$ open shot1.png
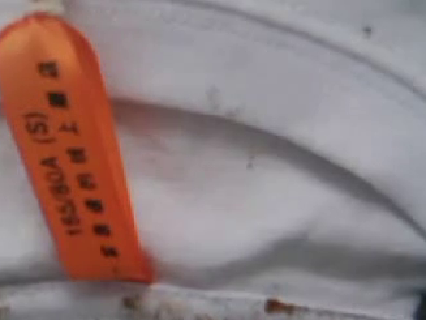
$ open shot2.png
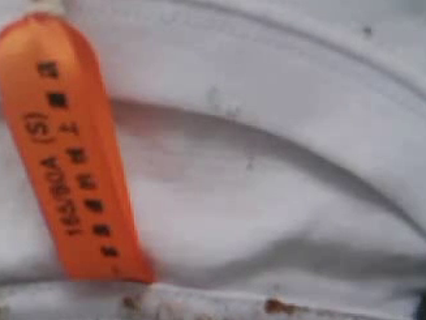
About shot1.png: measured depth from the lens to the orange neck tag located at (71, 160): 3.6 in.
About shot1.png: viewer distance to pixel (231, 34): 4.0 in.
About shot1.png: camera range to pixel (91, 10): 3.9 in.
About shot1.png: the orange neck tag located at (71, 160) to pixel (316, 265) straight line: 1.9 in.
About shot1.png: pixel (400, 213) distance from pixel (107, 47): 2.2 in.
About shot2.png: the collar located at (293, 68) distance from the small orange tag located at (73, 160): 1.5 in.
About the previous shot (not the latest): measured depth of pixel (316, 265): 4.5 in.
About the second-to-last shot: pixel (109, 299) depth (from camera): 4.4 in.
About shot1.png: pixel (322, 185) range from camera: 4.3 in.
